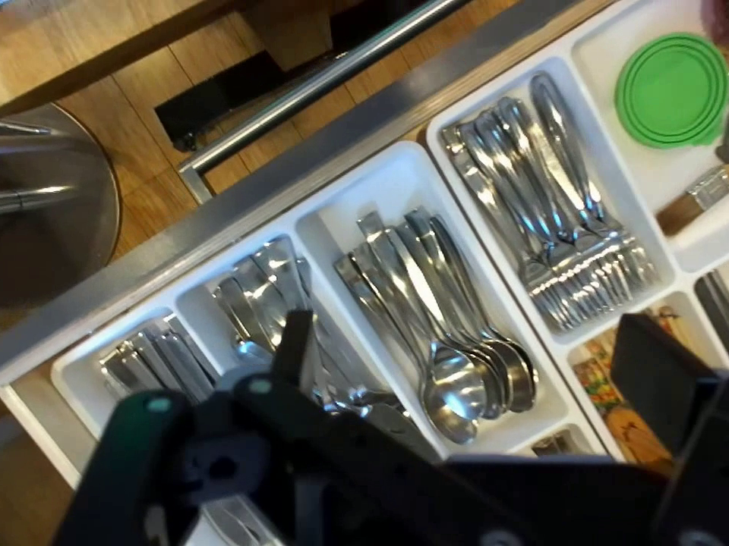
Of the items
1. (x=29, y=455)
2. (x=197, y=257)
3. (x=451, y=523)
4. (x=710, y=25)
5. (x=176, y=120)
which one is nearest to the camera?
(x=451, y=523)

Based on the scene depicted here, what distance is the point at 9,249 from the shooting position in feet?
4.240

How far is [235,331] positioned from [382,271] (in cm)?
13.8

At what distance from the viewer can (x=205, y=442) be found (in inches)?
4.31

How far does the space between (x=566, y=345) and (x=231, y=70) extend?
0.899 meters

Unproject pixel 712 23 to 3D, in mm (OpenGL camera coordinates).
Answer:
(283, 204, -458)

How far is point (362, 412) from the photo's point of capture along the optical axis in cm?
49.0

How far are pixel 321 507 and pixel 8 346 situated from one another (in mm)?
377

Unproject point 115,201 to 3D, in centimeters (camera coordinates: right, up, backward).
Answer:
(-56.6, 16.3, -126.0)

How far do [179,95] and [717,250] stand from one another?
983 mm

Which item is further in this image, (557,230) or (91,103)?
(91,103)

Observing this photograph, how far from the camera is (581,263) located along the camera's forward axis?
1.539 ft

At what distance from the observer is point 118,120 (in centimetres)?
122.5

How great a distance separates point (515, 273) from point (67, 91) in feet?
1.521

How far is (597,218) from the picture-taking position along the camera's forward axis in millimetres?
473

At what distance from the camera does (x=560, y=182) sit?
466 millimetres

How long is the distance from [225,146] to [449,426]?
11.62 inches

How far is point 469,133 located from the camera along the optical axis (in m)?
0.456

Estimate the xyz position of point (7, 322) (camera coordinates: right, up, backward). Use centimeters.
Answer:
(-86.4, -12.0, -134.2)

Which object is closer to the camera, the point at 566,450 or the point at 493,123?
the point at 493,123

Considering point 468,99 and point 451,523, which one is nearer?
point 451,523

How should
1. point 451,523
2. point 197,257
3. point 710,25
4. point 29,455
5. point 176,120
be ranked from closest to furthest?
point 451,523 → point 197,257 → point 710,25 → point 176,120 → point 29,455

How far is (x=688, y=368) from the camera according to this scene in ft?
0.418
